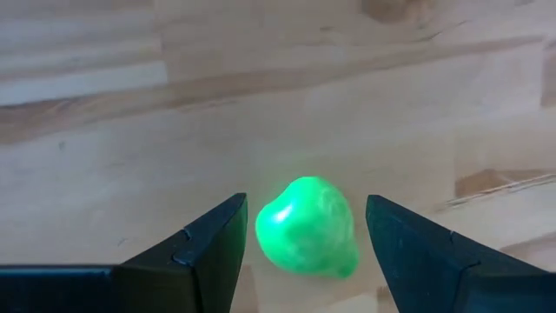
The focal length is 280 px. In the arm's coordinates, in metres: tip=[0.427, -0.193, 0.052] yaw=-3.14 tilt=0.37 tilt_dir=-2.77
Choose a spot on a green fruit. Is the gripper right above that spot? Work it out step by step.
Green fruit: pixel (304, 224)
Going straight down, the gripper lands at: (285, 190)
Offset right in the image ≈ 0.005 m
Offset up in the image ≈ -0.013 m
Image right, in the arm's axes = (cos(yaw), sin(yaw)) = (cos(-3.14), sin(-3.14)) = (-1.000, -0.002)
Image up, in the arm's axes = (-sin(yaw), cos(yaw)) = (0.002, -1.000)
Move = offset right * image right + offset up * image up = 0.005 * (-1.000, -0.002) + (-0.013) * (0.002, -1.000) = (-0.005, 0.013) m
New position = tip + move = (0.427, -0.193) + (-0.005, 0.013) = (0.422, -0.180) m
Distance to move = sqrt((-0.005)^2 + 0.013^2) = 0.014 m
Lined up (within 0.02 m)? 0.014 < 0.02, so yes
